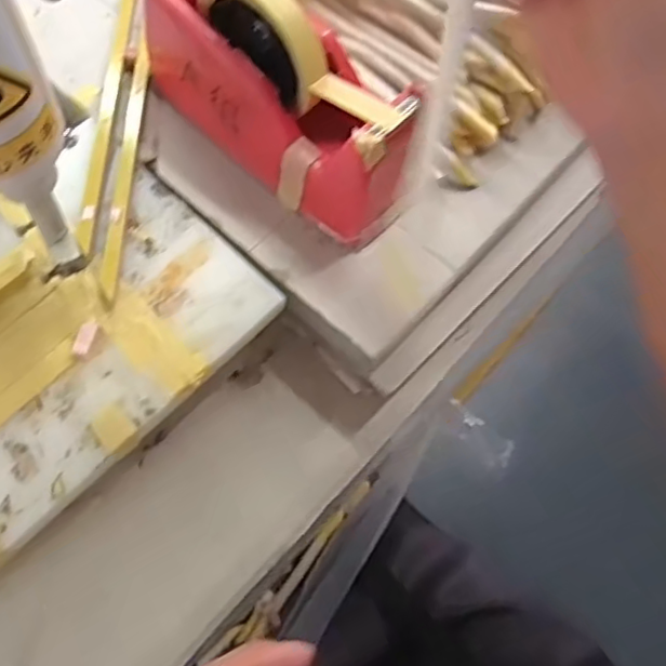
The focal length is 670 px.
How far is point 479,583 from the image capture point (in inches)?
25.68

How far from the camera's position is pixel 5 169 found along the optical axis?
260mm

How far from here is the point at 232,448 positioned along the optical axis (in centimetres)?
45.1

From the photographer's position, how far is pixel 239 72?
0.381m

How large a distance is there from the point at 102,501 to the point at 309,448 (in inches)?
5.39

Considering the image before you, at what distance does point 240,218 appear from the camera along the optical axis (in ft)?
1.415

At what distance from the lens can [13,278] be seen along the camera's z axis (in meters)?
0.396

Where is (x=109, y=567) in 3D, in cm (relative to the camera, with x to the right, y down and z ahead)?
(-13.7, 14.1, 41.2)

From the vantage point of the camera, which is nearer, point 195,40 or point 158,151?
point 195,40

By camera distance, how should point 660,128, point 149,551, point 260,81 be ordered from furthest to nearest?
point 149,551
point 260,81
point 660,128

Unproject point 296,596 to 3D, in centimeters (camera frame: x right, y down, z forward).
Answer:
(-3.4, 20.9, 57.7)

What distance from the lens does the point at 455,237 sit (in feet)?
1.461

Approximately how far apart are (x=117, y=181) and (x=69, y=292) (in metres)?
0.084

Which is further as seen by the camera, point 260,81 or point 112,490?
point 112,490

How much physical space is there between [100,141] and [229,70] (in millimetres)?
119

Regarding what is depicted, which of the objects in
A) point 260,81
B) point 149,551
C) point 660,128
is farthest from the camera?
point 149,551

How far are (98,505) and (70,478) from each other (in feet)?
0.200

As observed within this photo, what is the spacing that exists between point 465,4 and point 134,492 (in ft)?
1.112

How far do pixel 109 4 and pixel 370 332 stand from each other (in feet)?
1.088

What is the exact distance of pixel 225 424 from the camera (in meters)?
0.454

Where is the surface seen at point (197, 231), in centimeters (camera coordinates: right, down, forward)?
(-8.9, -6.6, 42.6)

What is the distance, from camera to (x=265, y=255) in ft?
1.393

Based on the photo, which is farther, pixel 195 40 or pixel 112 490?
pixel 112 490
